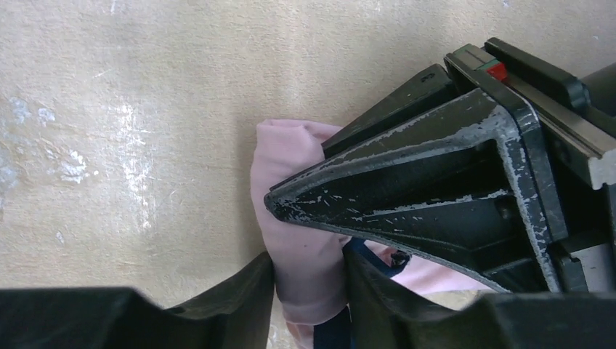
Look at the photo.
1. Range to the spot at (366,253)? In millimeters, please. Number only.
147
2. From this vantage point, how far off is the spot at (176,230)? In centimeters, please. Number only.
14.0
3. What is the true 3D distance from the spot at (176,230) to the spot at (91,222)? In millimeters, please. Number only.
34
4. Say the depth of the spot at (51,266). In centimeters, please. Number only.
13.2
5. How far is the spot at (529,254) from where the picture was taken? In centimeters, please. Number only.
10.9
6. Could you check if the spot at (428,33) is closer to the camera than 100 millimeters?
nope
